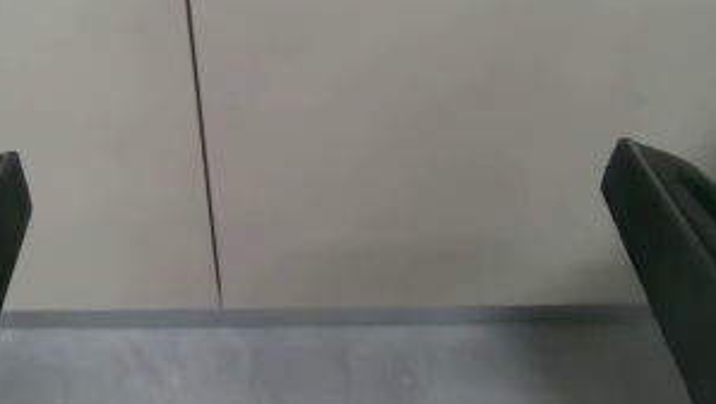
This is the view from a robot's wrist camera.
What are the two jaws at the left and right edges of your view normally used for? Gripping and holding objects
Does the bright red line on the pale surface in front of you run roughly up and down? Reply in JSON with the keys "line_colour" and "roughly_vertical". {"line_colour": "dark grey or black, not bright red", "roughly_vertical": true}
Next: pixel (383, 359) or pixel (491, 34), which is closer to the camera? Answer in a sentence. Of pixel (383, 359) and pixel (491, 34), the one in front from the camera's view is pixel (491, 34).
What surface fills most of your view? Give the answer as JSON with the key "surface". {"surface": "a plain, pale beige-grey surface"}
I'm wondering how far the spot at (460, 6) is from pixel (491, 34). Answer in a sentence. Measured in 3D, the distance from pixel (491, 34) to the spot at (460, 6) is 1.2 inches.
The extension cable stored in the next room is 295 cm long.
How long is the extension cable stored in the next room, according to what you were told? 295 cm
